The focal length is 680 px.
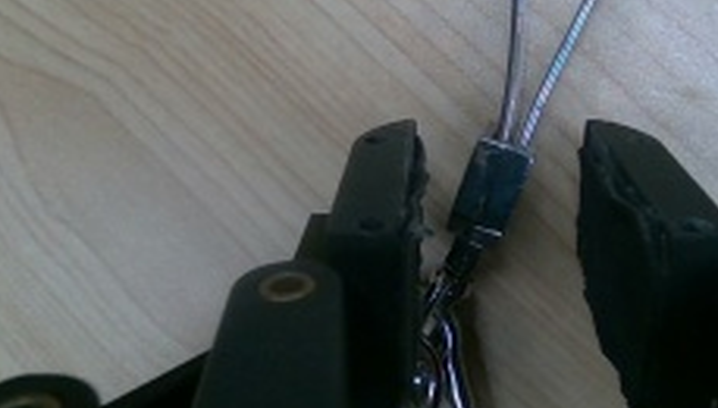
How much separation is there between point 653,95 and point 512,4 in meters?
0.03

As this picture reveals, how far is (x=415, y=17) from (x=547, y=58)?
2.4cm

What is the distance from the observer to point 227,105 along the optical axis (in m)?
0.13

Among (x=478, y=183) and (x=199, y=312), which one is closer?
(x=478, y=183)

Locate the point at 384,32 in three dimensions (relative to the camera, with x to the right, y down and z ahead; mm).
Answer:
(4, -30, 118)

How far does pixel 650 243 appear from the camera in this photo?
0.228 ft

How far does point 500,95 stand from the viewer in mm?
114

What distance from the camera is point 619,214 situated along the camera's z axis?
0.250 ft

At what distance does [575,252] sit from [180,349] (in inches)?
2.88

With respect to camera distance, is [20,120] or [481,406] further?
[20,120]

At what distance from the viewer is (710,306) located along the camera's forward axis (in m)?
0.07

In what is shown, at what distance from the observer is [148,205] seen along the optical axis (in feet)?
0.43

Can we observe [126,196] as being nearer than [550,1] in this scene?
No

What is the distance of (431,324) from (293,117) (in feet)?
0.14

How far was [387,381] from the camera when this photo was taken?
0.08 meters

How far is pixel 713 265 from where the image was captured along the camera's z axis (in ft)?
0.22

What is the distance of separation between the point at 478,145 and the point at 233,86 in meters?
0.05

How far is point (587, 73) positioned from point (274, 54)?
5.5 centimetres

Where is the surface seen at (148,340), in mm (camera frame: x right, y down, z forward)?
(-38, 25, 133)

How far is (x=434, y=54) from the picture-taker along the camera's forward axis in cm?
11.6

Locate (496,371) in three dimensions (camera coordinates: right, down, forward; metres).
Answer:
(0.024, 0.028, 0.117)
